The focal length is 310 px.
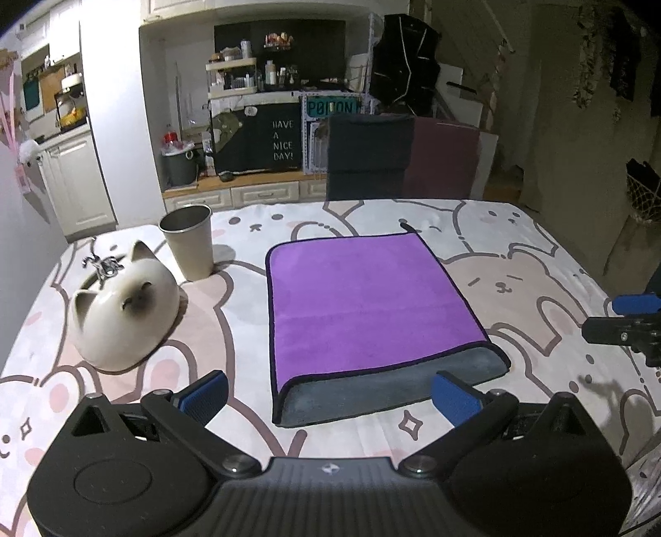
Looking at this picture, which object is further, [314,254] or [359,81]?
[359,81]

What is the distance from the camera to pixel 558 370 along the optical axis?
1.171ft

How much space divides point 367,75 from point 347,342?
194.0 cm

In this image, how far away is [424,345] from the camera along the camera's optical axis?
0.390 m

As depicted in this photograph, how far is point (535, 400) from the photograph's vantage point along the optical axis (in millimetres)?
325

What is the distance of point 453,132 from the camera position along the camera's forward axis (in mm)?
1743

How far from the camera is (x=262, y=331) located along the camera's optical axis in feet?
1.311

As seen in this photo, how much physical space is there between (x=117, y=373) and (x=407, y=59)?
2.158 metres

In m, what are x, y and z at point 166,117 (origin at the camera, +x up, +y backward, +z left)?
(1.378, -1.756, 1.213)

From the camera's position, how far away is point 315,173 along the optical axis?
207.3 cm

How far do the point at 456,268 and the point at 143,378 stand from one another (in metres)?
0.522

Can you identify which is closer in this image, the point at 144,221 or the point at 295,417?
the point at 295,417

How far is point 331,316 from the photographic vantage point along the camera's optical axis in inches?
16.51

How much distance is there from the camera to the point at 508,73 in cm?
184.9

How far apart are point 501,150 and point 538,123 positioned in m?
0.520

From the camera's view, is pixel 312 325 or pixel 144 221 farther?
pixel 144 221

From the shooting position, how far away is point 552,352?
0.380 meters

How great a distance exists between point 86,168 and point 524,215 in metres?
2.540

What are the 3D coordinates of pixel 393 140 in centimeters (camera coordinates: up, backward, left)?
(68.5, -116.3, -27.2)

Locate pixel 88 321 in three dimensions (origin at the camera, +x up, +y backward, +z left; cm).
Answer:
(-2.2, -28.3, 28.5)

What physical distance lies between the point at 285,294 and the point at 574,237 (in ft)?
9.332

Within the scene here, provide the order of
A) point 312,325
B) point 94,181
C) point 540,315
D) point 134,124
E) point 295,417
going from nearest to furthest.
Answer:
1. point 295,417
2. point 312,325
3. point 540,315
4. point 134,124
5. point 94,181

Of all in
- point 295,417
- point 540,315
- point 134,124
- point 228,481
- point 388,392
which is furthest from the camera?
point 134,124
